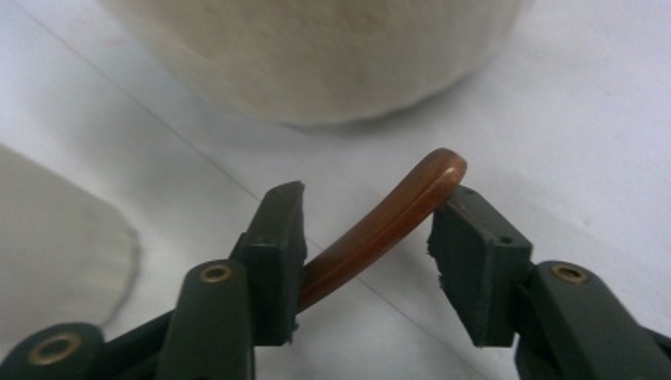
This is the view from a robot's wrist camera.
Q1. distance from camera to the spot at pixel (449,68)?
A1. 12.0 cm

Q2. What's the depth to the spot at pixel (247,343)?
A2. 5.4 cm

Q3. How far does the spot at pixel (571,128) lie from the point of view of this shot?
A3. 13.4 cm

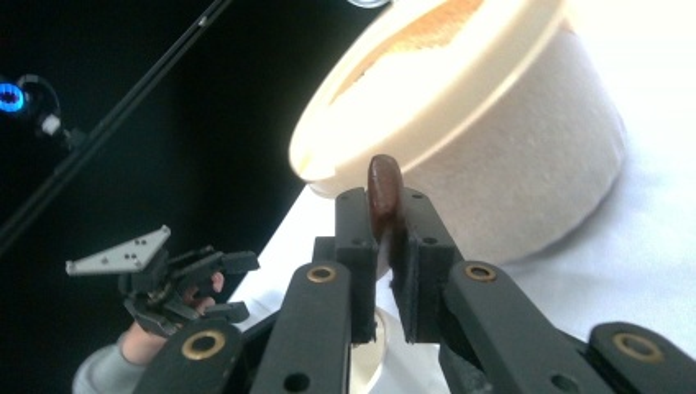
Q4. distance from camera to the spot at pixel (414,270)?
A4. 7.8 cm

Q5. What's the depth to the spot at pixel (94,151)?
A5. 99.7 cm

Q6. How far does the spot at pixel (69,353) lie from the point of view of this shot?
A6. 99.8 cm

